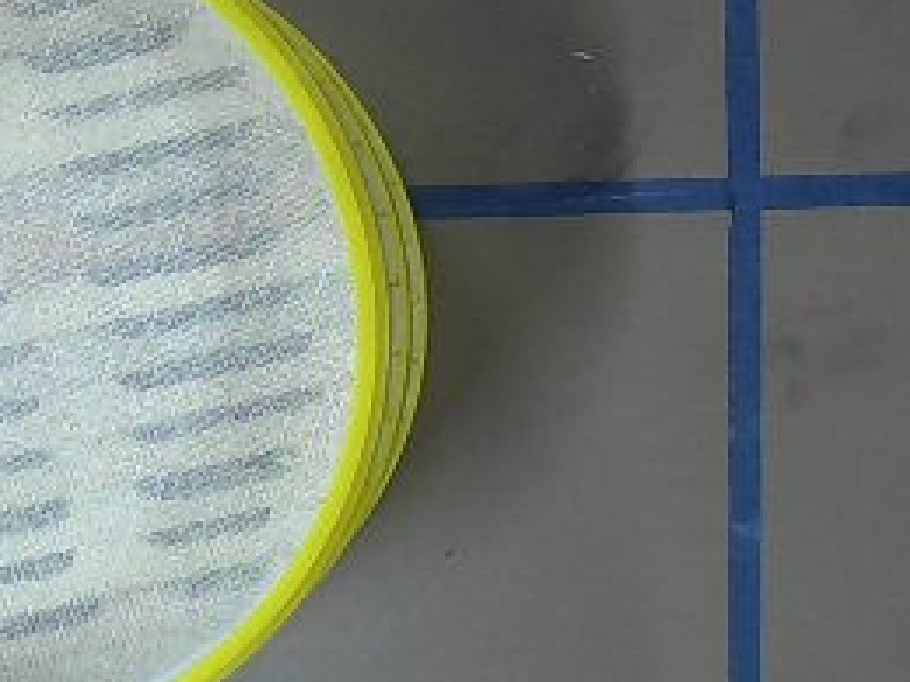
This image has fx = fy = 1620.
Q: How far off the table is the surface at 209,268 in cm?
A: about 8.8 cm
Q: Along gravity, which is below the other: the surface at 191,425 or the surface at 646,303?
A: the surface at 646,303
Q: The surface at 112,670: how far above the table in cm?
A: about 9.3 cm
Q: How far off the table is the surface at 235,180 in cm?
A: about 8.9 cm
